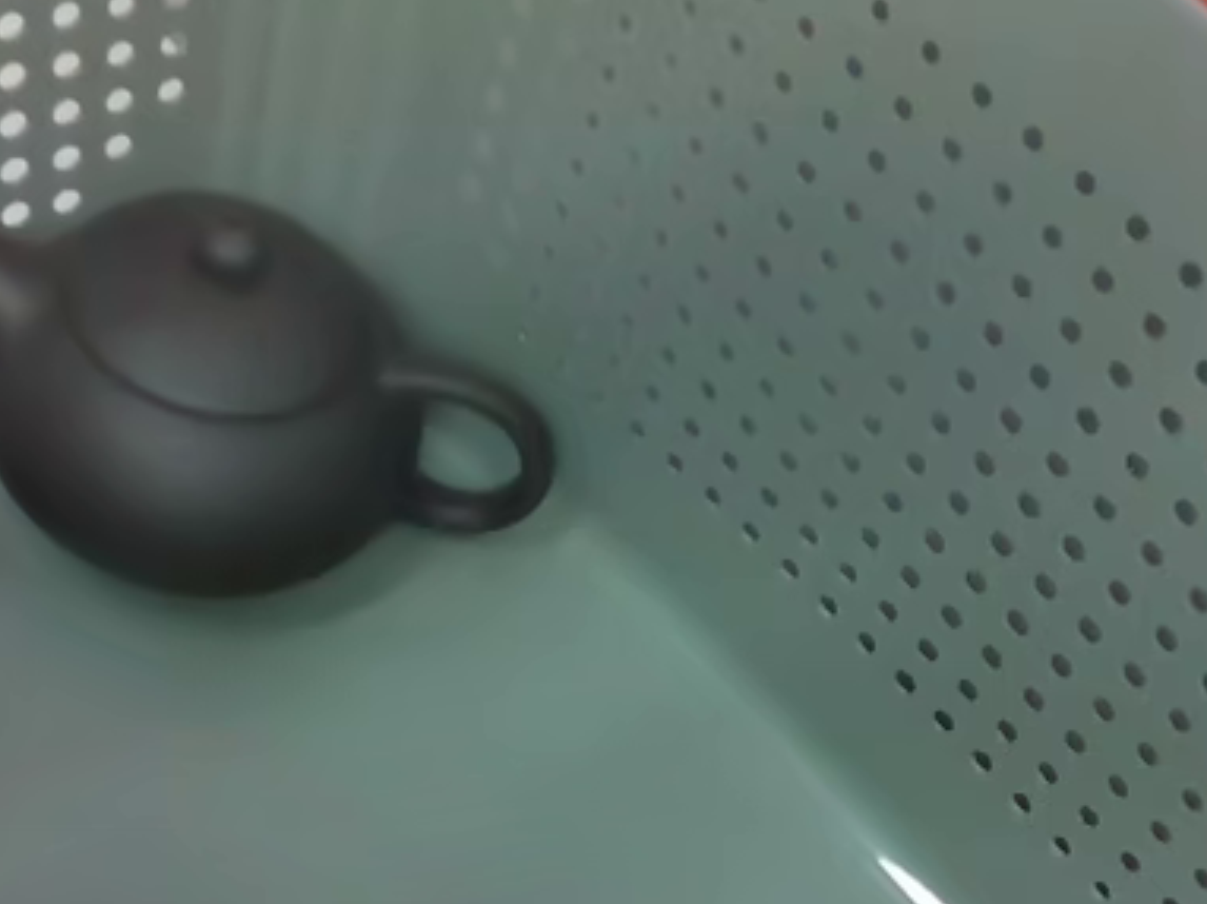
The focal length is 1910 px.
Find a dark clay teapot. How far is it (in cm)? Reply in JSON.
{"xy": [203, 399], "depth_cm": 31.8}
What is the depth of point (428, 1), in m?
0.333
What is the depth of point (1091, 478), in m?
0.288
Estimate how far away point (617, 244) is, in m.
0.337
